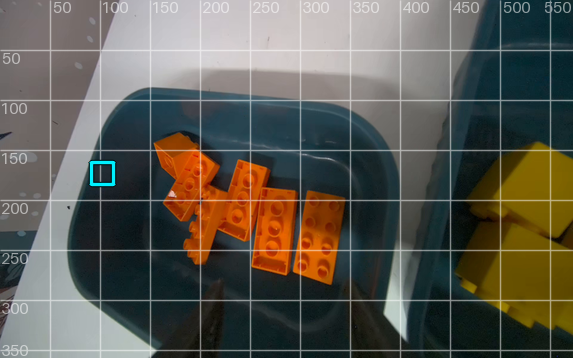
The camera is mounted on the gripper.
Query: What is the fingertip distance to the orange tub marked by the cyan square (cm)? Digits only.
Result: 19.7
